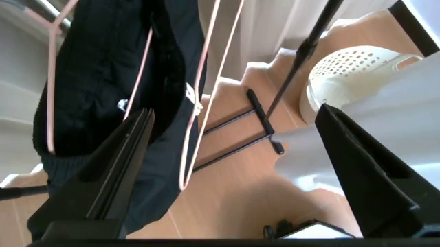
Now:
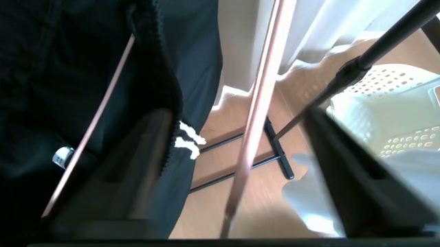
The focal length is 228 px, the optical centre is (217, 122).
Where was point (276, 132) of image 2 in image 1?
[265, 113]
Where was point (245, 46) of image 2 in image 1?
[233, 38]
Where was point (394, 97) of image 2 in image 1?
[367, 75]
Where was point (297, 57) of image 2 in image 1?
[281, 46]
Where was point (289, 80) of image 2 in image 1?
[276, 67]
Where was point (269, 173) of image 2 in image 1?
[262, 151]
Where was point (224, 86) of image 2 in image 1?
[218, 76]
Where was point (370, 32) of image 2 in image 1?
[347, 19]
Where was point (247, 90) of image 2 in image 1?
[239, 80]
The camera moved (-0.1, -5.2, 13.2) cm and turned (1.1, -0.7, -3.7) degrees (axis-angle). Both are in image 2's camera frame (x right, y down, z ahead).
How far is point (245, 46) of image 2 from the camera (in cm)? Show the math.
Same point in image 1: (233, 38)
Lens distortion: small
Corrected for the turn = (233, 38) rotated by (-1.1, 0.7, 3.7) degrees = (241, 44)
Parallax in x = 241 - 245 = -4 px, too small to triangulate
Depth by eye: about 71.2 cm
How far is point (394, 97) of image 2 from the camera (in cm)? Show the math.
Same point in image 1: (367, 75)
Lens distortion: small
Corrected for the turn = (367, 75) rotated by (-1.1, 0.7, 3.7) degrees = (373, 89)
Parallax in x = 373 - 394 = -21 px
Pixels from centre = 373 - 217 = 156 px
Depth = (focal length * move right - pixels from centre * move ahead) / parallax = (228 * (-0.1) - 156 * 13.2) / (-21) = (-22.8 - 2059.2) / (-21) = -2082 / (-21) = 99.1 cm
